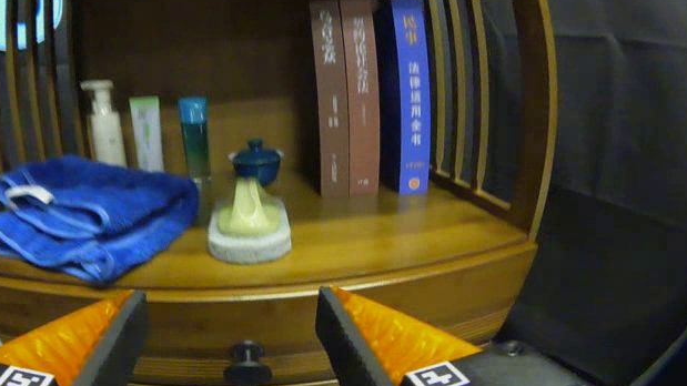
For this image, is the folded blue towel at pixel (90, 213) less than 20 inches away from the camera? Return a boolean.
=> True
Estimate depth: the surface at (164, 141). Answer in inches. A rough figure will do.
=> 21 inches
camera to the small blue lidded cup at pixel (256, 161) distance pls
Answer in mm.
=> 451 millimetres
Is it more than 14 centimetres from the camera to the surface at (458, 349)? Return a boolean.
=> False
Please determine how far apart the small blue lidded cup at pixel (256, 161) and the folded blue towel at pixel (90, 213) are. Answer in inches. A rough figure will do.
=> 9 inches
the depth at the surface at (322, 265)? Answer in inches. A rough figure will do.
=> 11 inches
